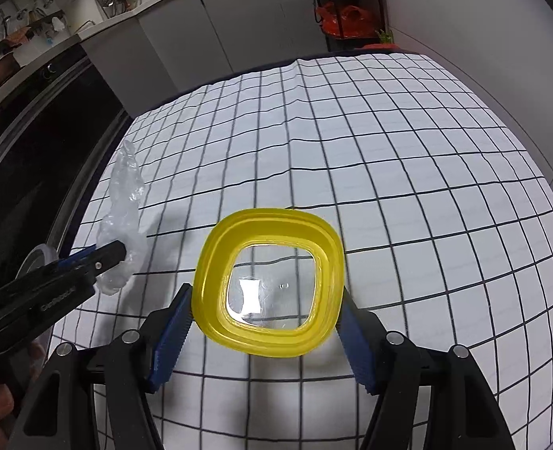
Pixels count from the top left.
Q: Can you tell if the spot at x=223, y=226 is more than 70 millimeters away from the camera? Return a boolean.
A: true
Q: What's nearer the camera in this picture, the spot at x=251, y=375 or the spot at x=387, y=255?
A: the spot at x=251, y=375
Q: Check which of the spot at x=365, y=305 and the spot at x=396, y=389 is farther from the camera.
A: the spot at x=365, y=305
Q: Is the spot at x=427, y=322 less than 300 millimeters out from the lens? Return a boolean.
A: true
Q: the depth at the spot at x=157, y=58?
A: about 971 millimeters
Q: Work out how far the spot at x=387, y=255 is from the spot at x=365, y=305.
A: about 43 millimeters
